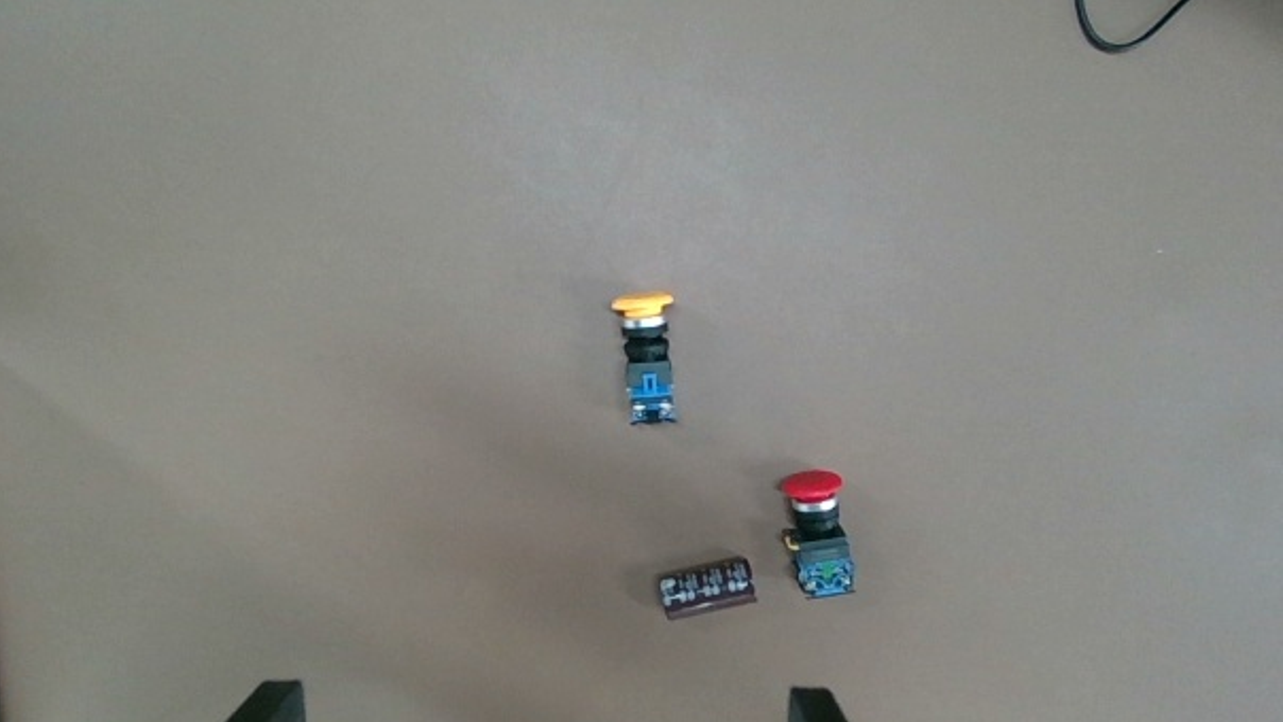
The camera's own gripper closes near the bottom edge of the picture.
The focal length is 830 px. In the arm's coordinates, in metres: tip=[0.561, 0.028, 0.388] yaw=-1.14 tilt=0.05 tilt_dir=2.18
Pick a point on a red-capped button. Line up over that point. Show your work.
Red-capped button: at (818, 485)
Spot straight below the gripper: (614, 425)
Offset right in the picture ≈ 0.132 m
Offset up in the picture ≈ -0.038 m
Picture right, in the arm's axes = (cos(yaw), sin(yaw)) = (cos(-1.14), sin(-1.14)) = (0.418, -0.909)
Picture up, in the arm's axes = (-sin(yaw), cos(yaw)) = (0.909, 0.418)
Move = offset right · picture right + offset up · picture up = 0.132 · (0.418, -0.909) + (-0.038) · (0.909, 0.418) = (0.021, -0.136) m
Goal = tip + move = (0.561, 0.028) + (0.021, -0.136) = (0.582, -0.108) m
Length of the move = √(0.021² + (-0.136)²) = 0.138 m
Lined up before the move (within 0.02 m)? 0.138 ≥ 0.02, so no
